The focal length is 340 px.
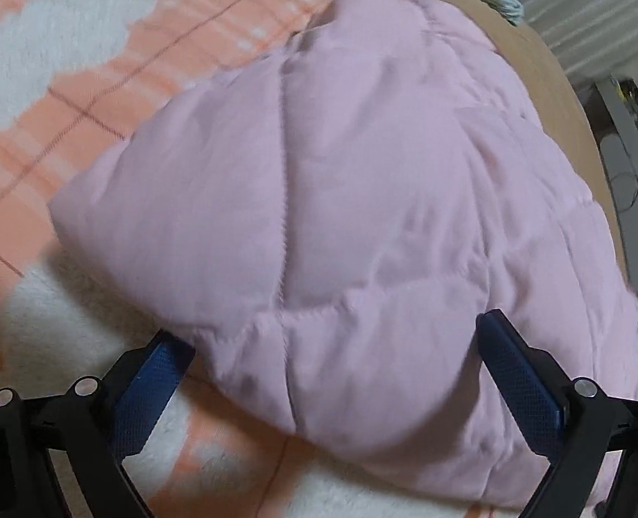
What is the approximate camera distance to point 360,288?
0.292 feet

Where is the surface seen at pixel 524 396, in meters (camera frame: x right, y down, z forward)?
(0.053, 0.038, 0.074)

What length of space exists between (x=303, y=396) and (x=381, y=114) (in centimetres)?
8.2

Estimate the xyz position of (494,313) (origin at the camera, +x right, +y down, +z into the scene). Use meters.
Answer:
(0.055, 0.018, 0.098)

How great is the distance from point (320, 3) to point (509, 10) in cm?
82.5

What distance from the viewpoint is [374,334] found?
0.09m

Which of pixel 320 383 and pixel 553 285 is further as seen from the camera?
pixel 553 285

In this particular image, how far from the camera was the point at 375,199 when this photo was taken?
0.283 ft

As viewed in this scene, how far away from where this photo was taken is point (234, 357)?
8.2 cm

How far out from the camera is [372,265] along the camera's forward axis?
89mm

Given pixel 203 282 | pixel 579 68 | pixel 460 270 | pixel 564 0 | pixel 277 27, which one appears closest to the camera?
pixel 203 282

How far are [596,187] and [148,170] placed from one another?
3.358 ft

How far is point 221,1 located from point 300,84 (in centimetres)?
17.1

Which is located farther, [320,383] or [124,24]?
[124,24]

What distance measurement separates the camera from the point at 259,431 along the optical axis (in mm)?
131

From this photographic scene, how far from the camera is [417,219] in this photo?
93 mm

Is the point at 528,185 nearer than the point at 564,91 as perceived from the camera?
Yes

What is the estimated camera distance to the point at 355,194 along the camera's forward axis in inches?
3.30

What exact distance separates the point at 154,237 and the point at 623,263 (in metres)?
1.15

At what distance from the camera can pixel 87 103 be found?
0.411ft

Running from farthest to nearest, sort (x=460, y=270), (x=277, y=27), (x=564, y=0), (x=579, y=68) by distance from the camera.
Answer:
(x=579, y=68) > (x=564, y=0) > (x=277, y=27) > (x=460, y=270)

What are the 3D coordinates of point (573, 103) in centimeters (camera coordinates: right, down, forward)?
(93.3, -54.2, 90.5)

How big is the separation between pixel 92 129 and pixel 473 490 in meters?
0.23
